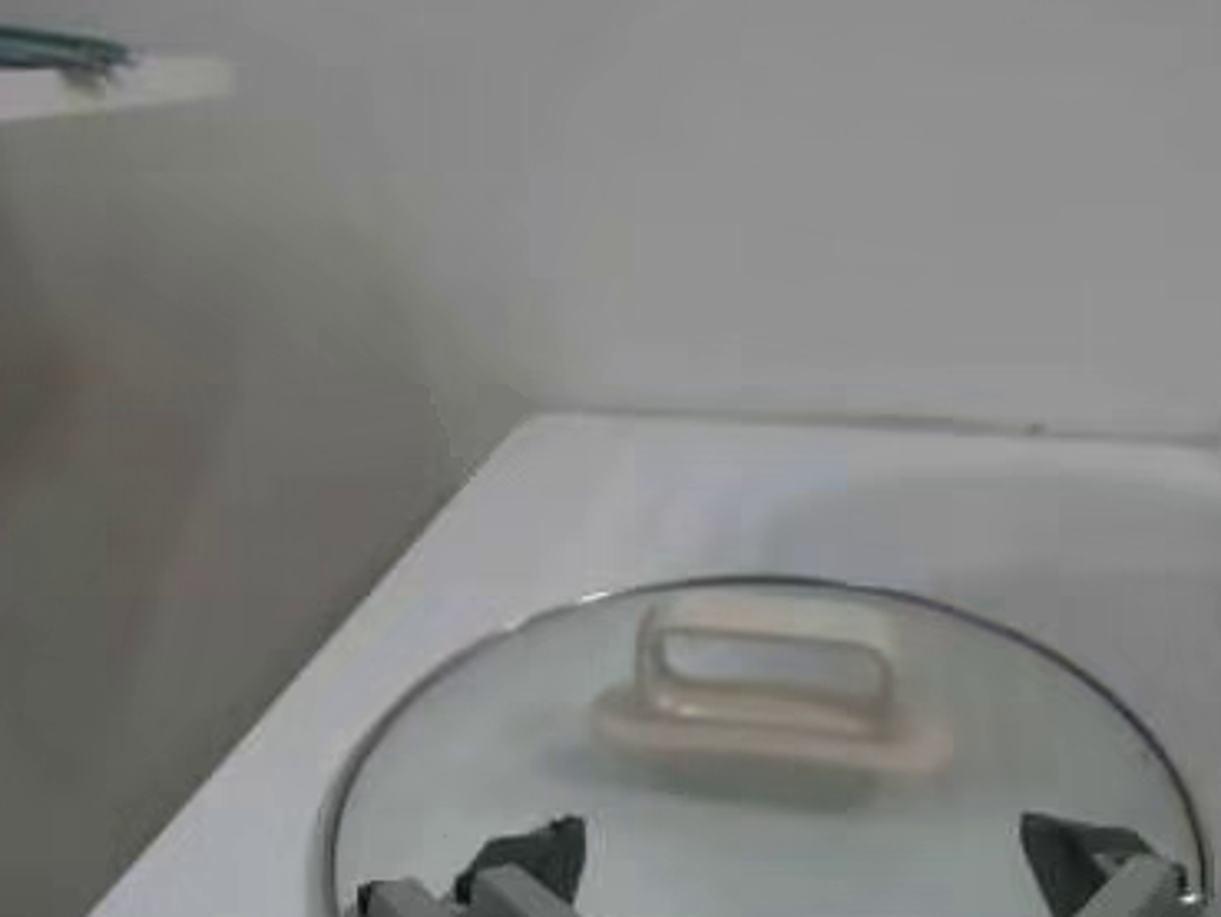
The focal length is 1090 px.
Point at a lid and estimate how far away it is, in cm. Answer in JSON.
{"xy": [795, 736], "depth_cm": 34.7}
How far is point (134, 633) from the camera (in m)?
0.827
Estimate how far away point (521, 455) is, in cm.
63.4
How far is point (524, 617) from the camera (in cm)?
46.8
